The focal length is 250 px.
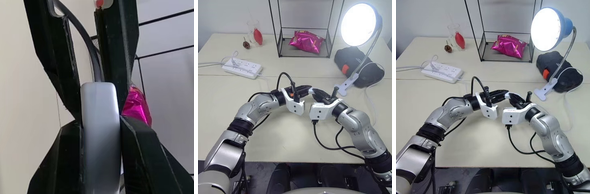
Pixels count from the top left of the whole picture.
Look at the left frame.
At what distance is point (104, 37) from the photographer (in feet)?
0.331

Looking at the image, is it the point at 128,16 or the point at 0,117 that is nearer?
the point at 128,16

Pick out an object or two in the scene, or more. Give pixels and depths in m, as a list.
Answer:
- switch (100, 160): 0.084 m

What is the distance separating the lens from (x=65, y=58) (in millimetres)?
100

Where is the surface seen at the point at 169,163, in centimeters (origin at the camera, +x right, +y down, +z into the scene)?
(2.0, 1.8, 6.8)

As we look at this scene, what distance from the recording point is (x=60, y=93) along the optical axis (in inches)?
4.08

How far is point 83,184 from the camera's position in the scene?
0.062 m

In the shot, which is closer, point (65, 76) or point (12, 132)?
point (65, 76)

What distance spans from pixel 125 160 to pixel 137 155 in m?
0.013

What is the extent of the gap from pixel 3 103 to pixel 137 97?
0.366 meters

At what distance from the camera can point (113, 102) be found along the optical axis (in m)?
0.090

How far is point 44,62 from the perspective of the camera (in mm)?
101

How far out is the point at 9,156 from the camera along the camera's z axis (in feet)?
0.660

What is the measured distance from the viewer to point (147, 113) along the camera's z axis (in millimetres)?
551

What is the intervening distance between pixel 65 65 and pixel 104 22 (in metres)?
0.023

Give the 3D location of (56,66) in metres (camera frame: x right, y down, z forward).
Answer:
(-0.017, -0.012, 0.100)
